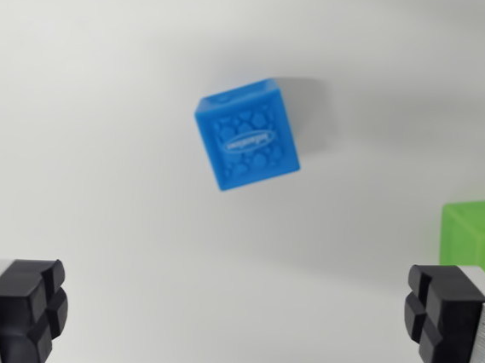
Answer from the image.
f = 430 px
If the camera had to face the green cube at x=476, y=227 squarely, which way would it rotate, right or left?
Right
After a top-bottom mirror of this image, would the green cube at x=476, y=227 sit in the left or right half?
Right
